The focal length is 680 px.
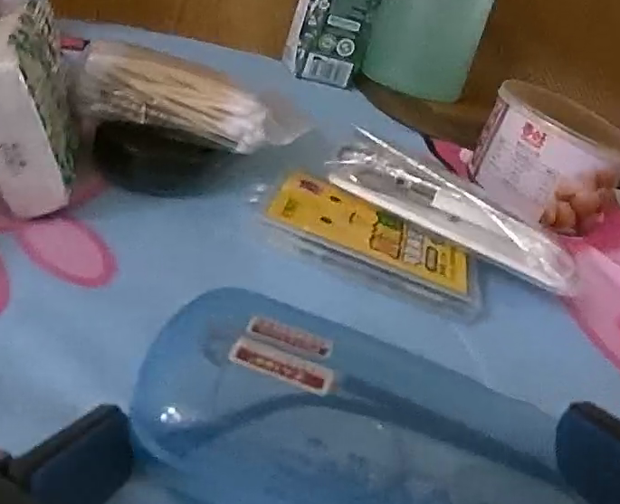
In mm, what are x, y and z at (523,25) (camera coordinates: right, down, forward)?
(179, -192, 527)

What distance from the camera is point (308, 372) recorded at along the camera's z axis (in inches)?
5.42

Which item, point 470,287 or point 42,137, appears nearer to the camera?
point 42,137

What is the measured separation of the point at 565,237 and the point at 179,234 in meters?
0.209

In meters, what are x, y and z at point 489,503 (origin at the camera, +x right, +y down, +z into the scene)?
(0.036, 0.052, 0.128)

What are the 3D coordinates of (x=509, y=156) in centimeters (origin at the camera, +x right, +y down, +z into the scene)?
(10.5, -5.1, 34.4)

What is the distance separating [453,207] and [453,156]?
12.4 centimetres

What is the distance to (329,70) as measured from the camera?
0.451m

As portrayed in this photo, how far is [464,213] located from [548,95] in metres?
0.154

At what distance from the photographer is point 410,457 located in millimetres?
129

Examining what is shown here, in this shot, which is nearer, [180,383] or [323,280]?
[180,383]

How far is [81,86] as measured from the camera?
0.775ft

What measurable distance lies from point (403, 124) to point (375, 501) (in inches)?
12.84

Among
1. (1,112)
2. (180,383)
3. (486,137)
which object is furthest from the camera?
(486,137)

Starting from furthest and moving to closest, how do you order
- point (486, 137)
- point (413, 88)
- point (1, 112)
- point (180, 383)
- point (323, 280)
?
point (413, 88) → point (486, 137) → point (323, 280) → point (1, 112) → point (180, 383)

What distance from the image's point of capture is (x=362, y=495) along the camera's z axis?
12.5 centimetres

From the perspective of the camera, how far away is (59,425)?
151 millimetres

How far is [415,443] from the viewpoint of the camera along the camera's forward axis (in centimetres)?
13.1

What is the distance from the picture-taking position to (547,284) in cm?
25.4

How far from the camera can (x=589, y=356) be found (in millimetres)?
246

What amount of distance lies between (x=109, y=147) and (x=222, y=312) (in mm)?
122

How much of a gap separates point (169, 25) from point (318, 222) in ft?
0.973

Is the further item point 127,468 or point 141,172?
point 141,172
